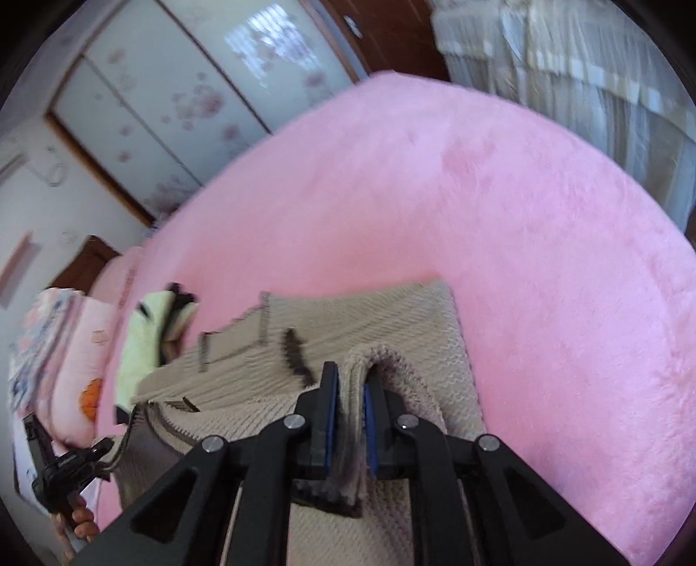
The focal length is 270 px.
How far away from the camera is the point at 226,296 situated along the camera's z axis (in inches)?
16.87

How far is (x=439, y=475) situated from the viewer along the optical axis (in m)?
0.05

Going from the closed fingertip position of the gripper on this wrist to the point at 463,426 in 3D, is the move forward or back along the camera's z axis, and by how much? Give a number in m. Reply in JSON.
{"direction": "forward", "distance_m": 0.028}

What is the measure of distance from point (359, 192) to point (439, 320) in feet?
0.88

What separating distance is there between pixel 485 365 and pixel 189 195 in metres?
2.35

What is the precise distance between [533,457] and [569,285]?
0.14 m

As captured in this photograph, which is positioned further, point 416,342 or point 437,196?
point 437,196

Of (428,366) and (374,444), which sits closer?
(374,444)

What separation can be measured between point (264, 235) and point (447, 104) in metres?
0.48

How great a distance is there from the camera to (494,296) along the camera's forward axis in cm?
20.7

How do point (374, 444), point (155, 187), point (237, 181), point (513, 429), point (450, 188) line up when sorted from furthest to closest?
point (155, 187)
point (237, 181)
point (450, 188)
point (513, 429)
point (374, 444)

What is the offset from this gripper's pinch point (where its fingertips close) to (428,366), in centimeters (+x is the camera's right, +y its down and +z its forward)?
(6.0, 1.6, 6.6)

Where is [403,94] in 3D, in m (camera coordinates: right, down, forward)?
(0.152, -0.577, 0.575)

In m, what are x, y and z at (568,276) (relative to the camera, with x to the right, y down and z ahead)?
(0.195, -0.020, 0.176)

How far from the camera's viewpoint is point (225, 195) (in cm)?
81.4

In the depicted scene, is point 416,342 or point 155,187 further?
point 155,187

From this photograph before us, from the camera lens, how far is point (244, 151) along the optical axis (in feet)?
5.37

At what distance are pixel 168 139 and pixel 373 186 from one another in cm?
199.0

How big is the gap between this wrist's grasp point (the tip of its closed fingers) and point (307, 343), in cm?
14.2

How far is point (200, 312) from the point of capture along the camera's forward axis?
0.46 metres

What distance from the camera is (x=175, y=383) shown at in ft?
1.06

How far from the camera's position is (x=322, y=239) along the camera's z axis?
0.37 metres

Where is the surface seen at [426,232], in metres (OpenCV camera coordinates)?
(0.087, -0.076, 0.285)

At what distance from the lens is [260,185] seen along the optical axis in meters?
0.67

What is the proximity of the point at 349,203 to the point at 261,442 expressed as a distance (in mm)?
378

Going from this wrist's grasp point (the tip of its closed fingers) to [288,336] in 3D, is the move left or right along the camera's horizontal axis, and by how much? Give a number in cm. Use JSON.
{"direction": "left", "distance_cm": 6.6}

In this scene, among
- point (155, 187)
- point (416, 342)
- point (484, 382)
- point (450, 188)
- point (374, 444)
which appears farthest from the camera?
point (155, 187)
